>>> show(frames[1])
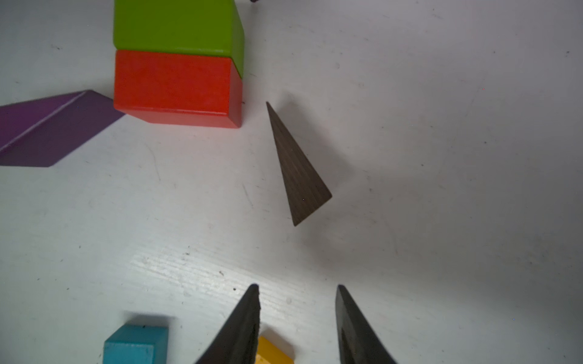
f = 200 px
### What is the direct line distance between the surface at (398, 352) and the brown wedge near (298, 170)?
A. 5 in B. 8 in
A

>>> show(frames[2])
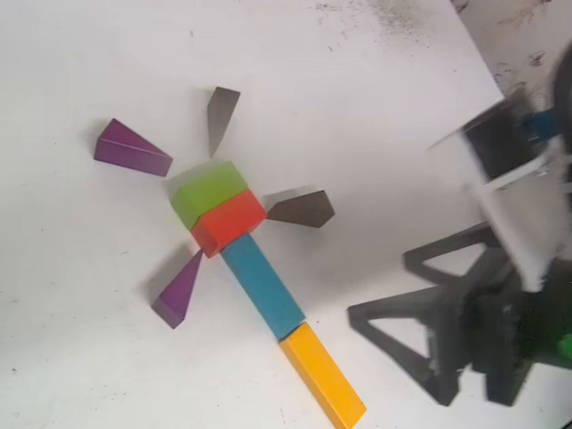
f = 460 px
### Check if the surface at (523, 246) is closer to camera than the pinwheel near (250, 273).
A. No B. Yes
B

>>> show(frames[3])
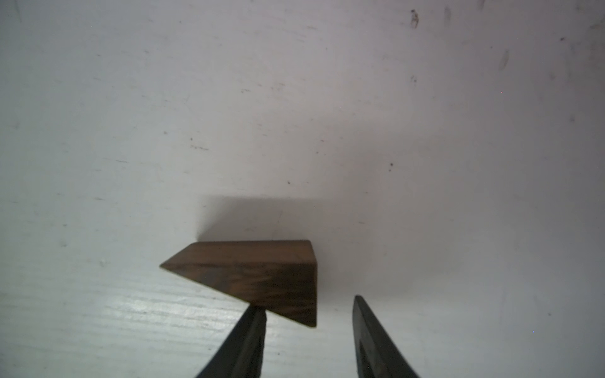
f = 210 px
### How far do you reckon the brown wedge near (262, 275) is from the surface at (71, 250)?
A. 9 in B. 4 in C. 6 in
B

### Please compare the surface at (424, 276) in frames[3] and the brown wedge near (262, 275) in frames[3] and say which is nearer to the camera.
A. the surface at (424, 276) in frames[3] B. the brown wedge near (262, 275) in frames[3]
B

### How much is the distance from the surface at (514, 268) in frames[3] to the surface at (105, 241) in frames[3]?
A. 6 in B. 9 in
B

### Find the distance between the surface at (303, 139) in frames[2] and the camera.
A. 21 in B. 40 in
A

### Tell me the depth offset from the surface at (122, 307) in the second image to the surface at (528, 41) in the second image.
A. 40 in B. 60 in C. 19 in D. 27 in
C

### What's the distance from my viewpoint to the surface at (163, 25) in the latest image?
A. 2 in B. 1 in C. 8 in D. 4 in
D

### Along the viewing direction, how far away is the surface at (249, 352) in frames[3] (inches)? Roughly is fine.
3 in.

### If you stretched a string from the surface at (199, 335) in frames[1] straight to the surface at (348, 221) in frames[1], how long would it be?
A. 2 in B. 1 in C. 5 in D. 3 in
C

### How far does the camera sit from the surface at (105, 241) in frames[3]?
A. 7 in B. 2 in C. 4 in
C

